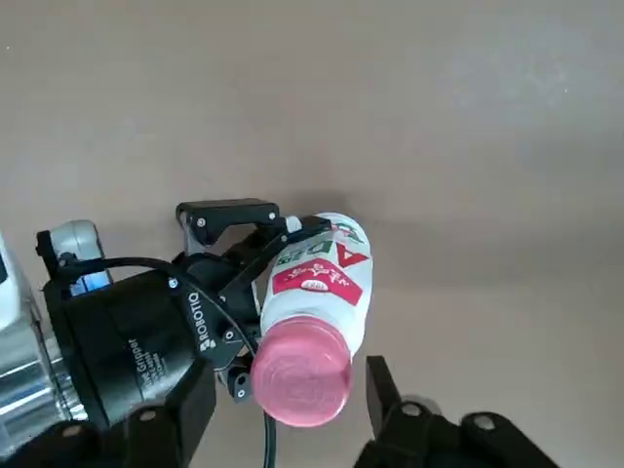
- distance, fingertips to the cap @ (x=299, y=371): 1 cm
